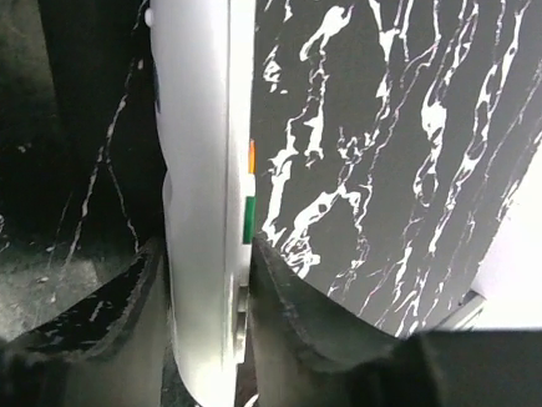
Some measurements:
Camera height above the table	10 cm
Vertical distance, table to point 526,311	4 cm
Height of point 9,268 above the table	0 cm
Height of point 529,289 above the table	3 cm
